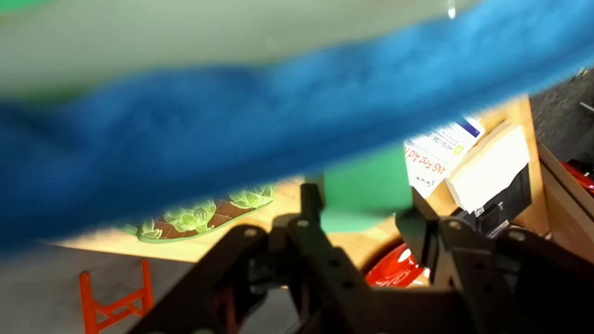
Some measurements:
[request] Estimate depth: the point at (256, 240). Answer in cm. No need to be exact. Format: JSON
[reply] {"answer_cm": 11}
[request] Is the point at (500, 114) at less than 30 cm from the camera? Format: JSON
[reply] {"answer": false}
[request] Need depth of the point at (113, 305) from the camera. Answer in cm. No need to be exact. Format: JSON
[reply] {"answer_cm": 153}
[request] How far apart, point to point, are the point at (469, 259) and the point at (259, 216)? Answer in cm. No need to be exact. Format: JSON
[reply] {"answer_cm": 45}
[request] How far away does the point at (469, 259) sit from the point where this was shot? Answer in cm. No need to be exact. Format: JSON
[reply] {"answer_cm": 10}
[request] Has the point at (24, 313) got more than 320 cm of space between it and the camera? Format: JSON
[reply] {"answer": false}
